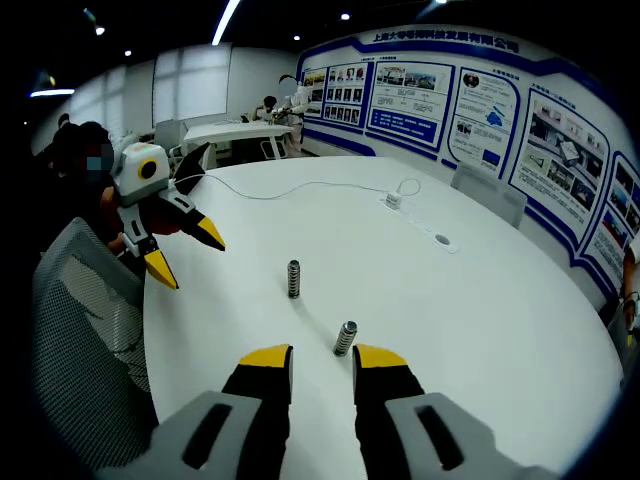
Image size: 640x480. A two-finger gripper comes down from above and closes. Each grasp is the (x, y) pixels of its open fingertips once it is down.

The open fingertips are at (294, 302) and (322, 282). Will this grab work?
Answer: No

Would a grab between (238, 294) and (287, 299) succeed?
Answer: No

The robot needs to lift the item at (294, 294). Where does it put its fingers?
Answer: [[270, 280], [317, 282]]

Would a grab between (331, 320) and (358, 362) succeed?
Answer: Yes

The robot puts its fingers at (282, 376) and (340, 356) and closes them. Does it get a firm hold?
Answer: No

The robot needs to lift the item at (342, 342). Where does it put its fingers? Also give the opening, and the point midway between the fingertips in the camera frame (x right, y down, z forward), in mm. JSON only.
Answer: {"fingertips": [[320, 352], [366, 328]], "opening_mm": 59, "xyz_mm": [22, 96, 204]}

